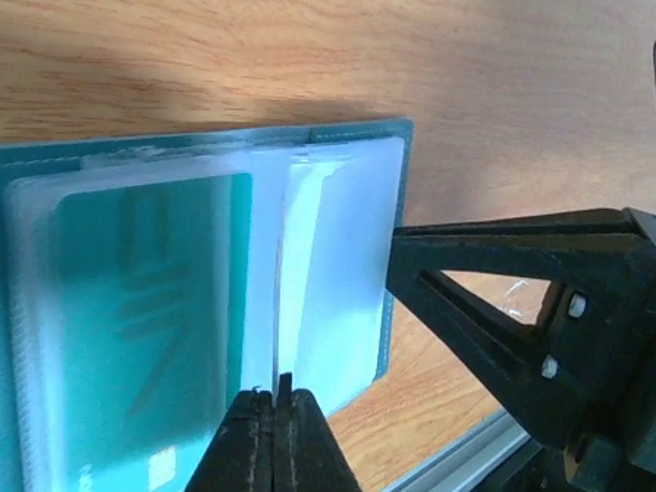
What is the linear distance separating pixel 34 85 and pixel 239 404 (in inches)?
2.96

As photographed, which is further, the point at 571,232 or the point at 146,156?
the point at 571,232

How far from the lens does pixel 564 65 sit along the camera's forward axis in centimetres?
31.3

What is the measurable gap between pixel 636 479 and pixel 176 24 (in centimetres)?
16.3

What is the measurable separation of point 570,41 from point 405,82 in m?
0.154

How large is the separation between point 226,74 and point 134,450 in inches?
3.84

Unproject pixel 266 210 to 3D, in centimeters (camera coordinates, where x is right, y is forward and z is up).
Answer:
(-1.7, 15.6, 1.0)

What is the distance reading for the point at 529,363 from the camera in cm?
19.0

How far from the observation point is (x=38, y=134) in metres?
0.112

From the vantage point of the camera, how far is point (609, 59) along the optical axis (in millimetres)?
366

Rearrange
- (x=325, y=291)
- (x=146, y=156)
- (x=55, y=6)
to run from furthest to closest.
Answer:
(x=325, y=291), (x=146, y=156), (x=55, y=6)

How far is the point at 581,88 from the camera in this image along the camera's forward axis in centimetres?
34.4

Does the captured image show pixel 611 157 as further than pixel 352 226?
Yes

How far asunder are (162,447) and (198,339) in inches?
1.15

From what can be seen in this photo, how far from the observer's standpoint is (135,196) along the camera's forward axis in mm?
124

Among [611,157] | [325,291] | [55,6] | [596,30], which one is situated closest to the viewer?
[55,6]

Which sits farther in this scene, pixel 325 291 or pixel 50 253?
pixel 325 291

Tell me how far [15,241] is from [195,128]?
5.3 centimetres

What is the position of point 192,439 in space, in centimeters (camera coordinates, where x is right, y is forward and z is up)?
(-3.7, 15.5, -5.3)

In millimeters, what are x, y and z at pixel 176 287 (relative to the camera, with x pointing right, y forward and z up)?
(-37, 138, -10)

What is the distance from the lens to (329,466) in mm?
69

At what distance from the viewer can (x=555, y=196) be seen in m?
0.357

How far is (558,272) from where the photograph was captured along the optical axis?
0.171 meters
